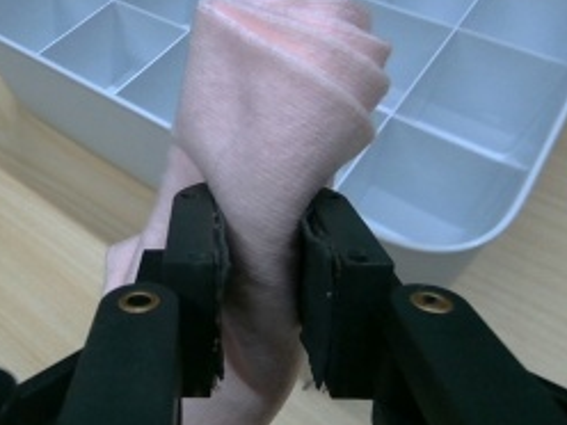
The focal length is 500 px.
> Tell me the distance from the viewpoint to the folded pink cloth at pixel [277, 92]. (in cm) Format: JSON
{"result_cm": 8.1}
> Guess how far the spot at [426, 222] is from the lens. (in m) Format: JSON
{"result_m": 0.273}
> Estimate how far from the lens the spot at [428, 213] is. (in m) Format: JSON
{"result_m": 0.273}
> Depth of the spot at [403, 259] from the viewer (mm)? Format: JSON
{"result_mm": 181}
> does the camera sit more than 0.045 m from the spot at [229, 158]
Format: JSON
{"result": true}
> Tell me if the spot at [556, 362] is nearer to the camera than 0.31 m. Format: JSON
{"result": true}
